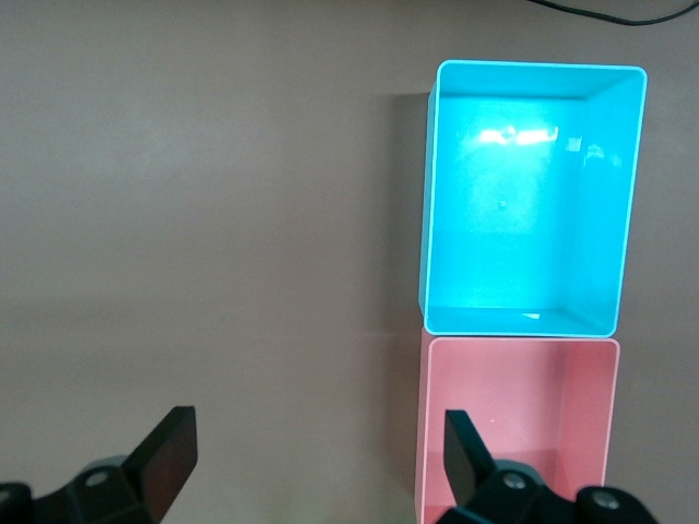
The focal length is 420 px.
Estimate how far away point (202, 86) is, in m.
0.57
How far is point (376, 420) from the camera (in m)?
0.64
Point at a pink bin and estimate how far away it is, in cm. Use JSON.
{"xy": [537, 395], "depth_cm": 63.3}
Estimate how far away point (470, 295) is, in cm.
61.1
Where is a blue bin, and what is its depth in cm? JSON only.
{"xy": [532, 142], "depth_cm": 58.3}
